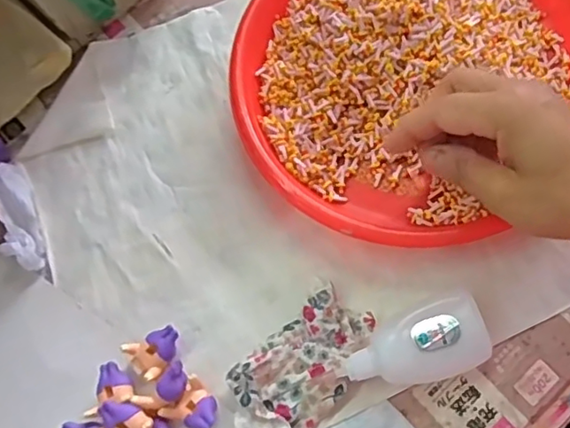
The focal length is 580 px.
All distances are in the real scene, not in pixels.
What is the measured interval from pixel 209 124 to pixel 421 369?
0.709ft

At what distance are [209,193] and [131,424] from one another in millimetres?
144

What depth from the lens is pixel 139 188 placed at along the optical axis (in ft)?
1.31

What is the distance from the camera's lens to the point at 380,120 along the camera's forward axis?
368 mm

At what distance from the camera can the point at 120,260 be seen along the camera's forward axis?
1.267 ft

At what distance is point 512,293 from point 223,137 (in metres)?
0.21

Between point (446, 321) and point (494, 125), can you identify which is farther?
point (446, 321)

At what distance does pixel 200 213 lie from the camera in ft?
1.27

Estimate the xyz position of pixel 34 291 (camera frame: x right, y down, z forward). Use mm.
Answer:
(-148, 48, 393)

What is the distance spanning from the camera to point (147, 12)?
44.9cm

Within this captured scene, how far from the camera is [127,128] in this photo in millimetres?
415

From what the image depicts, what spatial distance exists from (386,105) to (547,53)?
0.12m

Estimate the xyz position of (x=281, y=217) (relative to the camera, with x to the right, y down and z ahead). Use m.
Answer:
(0.001, 0.003, 0.376)

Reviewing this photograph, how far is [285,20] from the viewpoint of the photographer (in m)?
0.40

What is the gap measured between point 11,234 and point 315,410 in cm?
21.2

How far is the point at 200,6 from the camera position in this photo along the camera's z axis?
1.441ft

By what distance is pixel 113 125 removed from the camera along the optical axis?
41.6cm

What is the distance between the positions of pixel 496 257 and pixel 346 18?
0.18 m

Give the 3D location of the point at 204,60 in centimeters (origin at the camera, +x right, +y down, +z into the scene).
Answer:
(-5.1, -10.6, 42.4)
